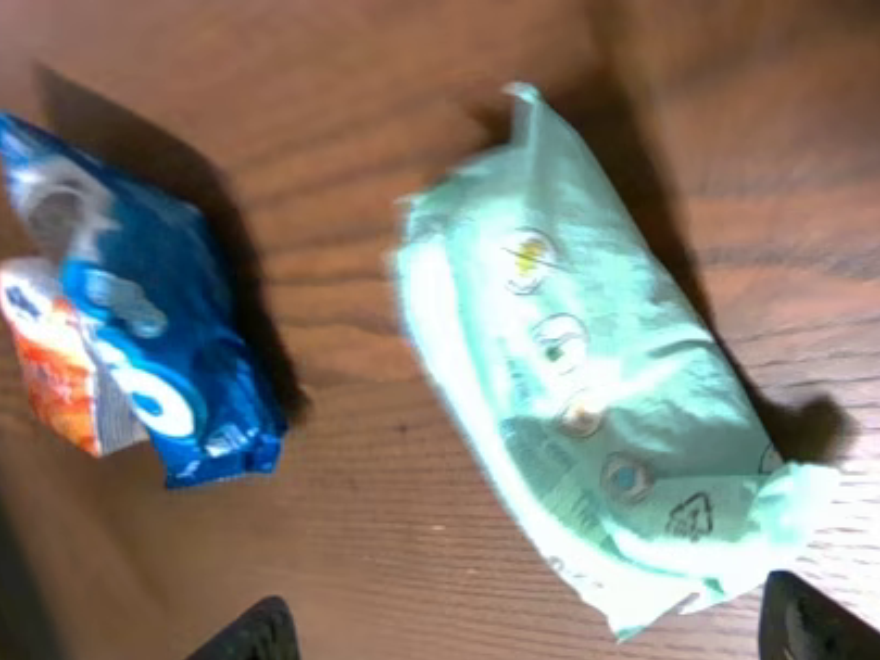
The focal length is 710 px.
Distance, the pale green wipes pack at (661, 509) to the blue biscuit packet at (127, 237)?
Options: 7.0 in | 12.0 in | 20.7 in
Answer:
7.0 in
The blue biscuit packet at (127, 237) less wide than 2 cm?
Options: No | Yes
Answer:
No
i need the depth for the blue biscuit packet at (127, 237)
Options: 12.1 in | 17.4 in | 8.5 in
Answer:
8.5 in
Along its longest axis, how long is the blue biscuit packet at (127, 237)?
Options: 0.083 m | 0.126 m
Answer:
0.126 m
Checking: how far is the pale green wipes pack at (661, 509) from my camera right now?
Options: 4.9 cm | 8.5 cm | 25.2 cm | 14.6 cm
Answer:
14.6 cm
